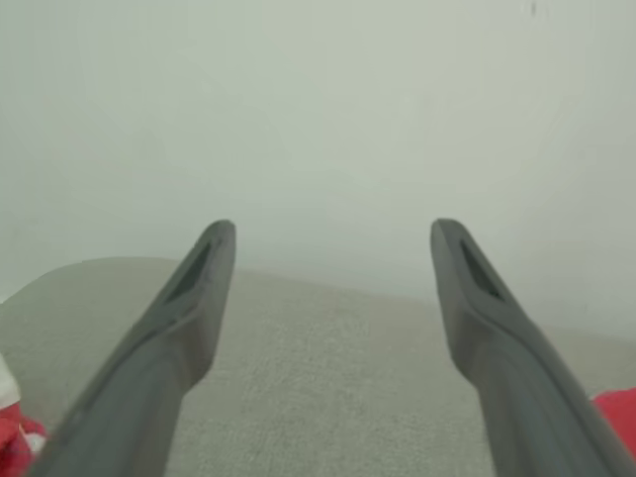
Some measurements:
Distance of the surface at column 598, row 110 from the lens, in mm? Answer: 481 millimetres
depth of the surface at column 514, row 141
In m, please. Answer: 0.505 metres
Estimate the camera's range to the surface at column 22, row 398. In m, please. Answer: 0.275 metres
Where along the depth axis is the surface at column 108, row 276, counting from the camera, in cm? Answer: 40.4 centimetres
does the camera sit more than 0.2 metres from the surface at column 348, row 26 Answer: yep
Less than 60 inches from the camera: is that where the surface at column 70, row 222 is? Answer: yep
